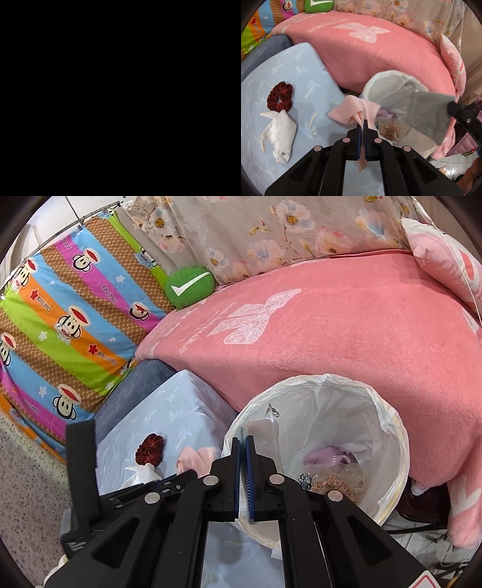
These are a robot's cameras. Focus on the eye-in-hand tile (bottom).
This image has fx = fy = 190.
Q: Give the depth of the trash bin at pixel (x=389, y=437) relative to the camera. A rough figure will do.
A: about 18 centimeters
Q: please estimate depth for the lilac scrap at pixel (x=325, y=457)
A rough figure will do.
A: about 35 centimeters
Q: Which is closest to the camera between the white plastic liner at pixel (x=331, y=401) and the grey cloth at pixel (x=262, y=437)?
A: the grey cloth
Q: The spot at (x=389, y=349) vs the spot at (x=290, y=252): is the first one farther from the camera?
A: no
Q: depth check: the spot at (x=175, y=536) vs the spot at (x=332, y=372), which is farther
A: the spot at (x=332, y=372)
